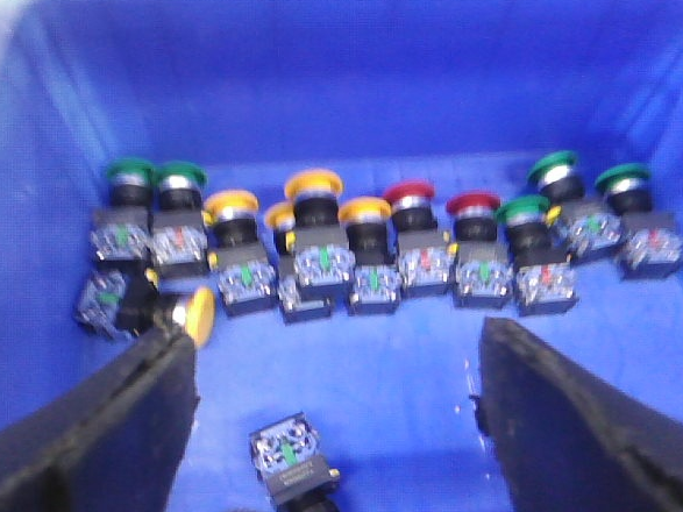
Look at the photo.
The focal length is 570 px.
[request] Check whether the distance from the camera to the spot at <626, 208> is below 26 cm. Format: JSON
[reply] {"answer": false}
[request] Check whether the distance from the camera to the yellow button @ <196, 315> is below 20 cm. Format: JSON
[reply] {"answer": false}
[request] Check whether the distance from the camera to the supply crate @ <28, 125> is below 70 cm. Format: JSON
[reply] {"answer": true}
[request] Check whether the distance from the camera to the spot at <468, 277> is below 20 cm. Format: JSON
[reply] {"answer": false}
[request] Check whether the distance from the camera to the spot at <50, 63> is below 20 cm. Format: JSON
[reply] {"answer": false}
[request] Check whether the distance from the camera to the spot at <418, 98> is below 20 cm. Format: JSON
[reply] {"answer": false}
